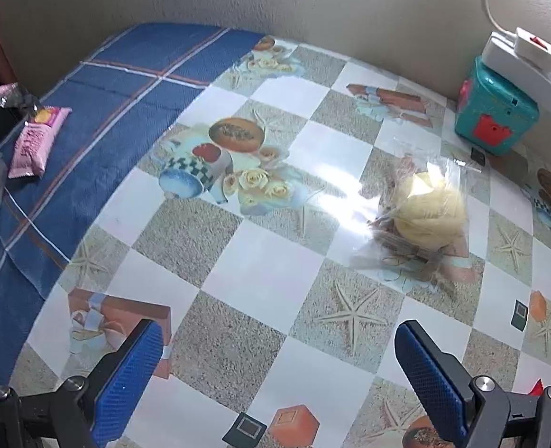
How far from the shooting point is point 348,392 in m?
0.16

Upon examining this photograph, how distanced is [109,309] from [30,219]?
0.480 ft

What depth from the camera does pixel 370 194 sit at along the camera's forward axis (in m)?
0.23

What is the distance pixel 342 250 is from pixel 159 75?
0.30m

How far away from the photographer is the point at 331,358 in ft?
0.57

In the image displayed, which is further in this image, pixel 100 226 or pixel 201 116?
pixel 201 116

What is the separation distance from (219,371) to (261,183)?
146 millimetres

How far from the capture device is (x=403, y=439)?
14.5cm

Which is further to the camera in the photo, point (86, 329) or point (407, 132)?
point (407, 132)

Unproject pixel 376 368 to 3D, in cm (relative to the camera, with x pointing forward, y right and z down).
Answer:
(17.0, 6.8, 9.6)

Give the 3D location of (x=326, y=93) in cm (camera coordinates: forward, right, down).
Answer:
(29.1, 5.4, -14.2)

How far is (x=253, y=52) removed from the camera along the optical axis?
32.5 centimetres

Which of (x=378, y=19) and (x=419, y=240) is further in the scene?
(x=378, y=19)

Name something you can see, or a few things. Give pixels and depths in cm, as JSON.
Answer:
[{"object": "pink snack pack", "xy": [37, 143], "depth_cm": 22.8}, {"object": "bagged bun", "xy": [428, 212], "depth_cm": 18.4}]

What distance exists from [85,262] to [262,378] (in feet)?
0.54

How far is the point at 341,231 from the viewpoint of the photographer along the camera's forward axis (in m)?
0.22

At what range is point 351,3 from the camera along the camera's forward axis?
26.8cm

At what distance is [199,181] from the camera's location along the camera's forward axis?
235 mm
